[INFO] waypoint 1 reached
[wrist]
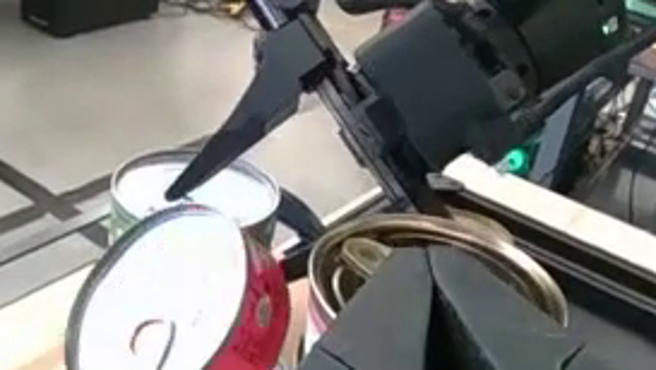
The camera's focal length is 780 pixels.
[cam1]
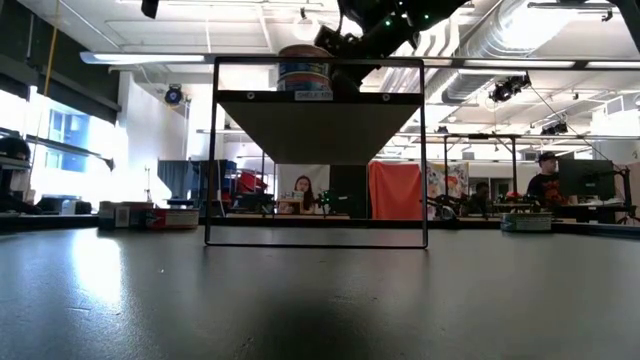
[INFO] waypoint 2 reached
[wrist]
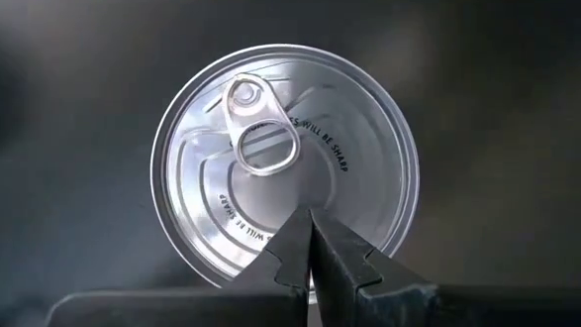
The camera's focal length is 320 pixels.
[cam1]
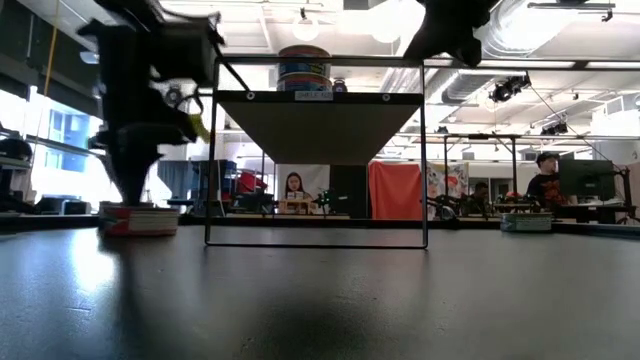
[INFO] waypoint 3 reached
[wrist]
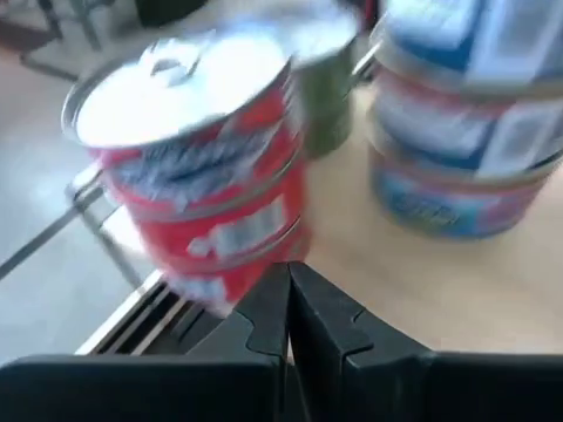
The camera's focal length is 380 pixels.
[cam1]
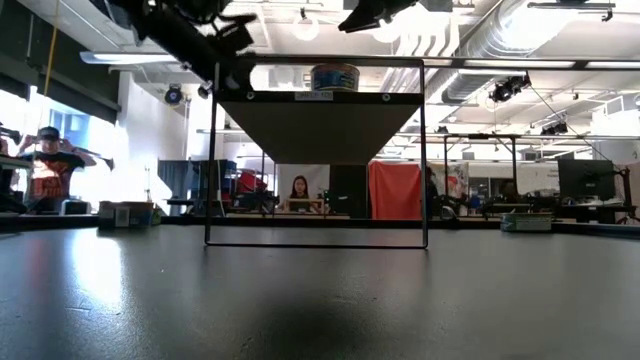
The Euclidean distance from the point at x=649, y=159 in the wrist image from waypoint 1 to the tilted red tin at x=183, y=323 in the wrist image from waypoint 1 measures 2.61 m.
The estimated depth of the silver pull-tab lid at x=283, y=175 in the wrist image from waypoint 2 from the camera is 0.12 m.
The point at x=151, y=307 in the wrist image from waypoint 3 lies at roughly 0.33 m from the camera.
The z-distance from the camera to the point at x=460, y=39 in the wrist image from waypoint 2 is 0.11 m.
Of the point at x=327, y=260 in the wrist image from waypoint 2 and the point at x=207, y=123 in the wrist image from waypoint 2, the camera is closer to the point at x=327, y=260 in the wrist image from waypoint 2.
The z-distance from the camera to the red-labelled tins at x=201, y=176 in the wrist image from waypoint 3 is 0.13 m.
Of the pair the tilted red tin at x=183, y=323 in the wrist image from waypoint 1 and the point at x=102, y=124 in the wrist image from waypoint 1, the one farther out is the point at x=102, y=124 in the wrist image from waypoint 1.
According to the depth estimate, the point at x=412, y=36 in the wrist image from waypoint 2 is 0.11 m from the camera.
